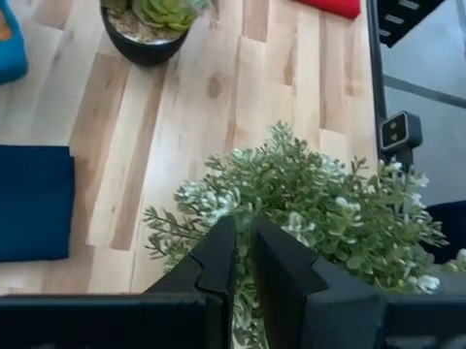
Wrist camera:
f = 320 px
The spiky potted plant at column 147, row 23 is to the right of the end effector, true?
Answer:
no
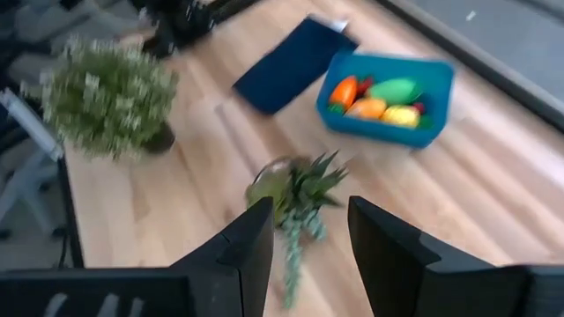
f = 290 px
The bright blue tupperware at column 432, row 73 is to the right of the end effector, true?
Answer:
yes
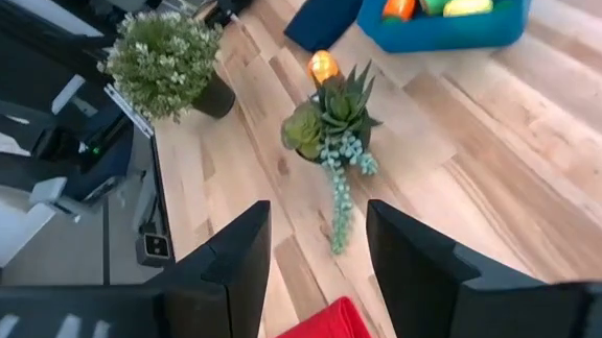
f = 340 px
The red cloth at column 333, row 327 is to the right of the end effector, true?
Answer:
yes
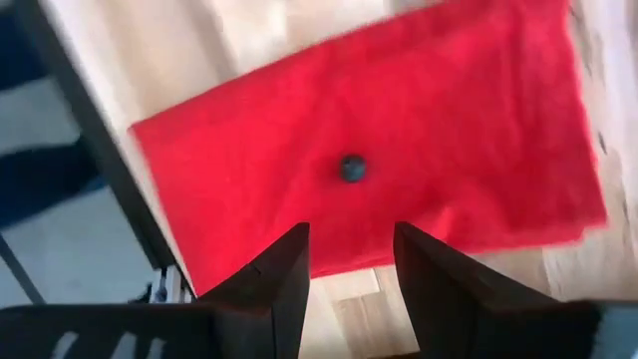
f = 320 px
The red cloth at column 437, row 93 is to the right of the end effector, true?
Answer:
yes
